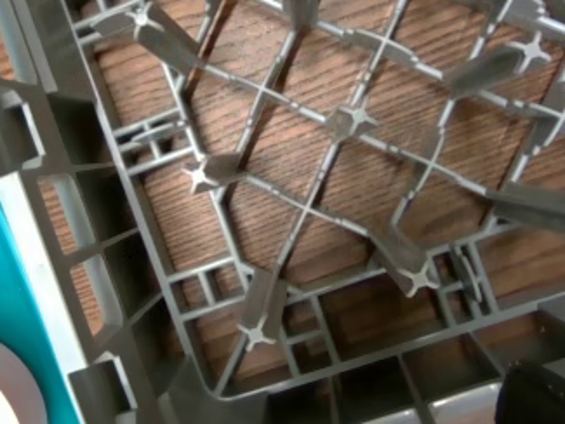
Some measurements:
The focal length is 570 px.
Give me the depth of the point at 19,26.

I'd estimate 0.203 meters.

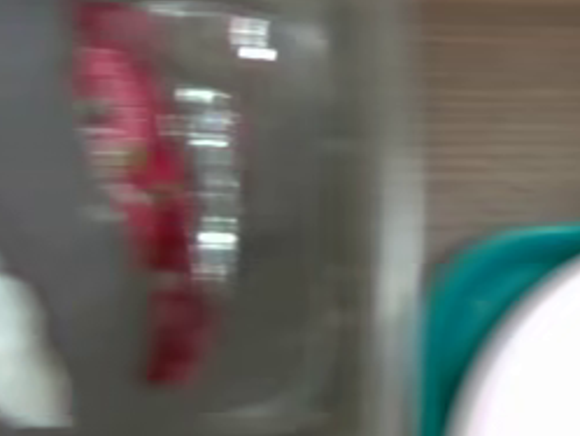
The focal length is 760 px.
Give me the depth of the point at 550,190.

I'd estimate 0.280 meters.

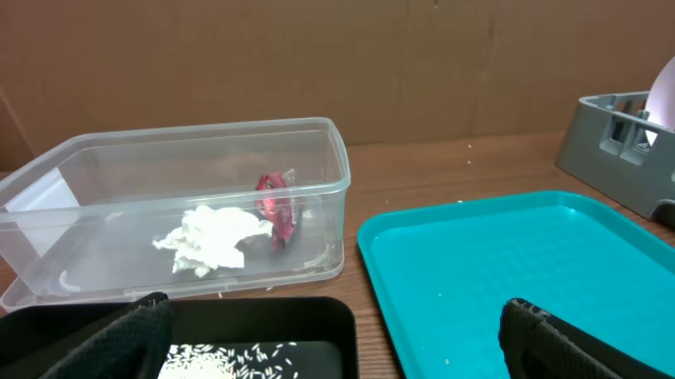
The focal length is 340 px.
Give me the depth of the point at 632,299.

I'd estimate 0.300 meters.

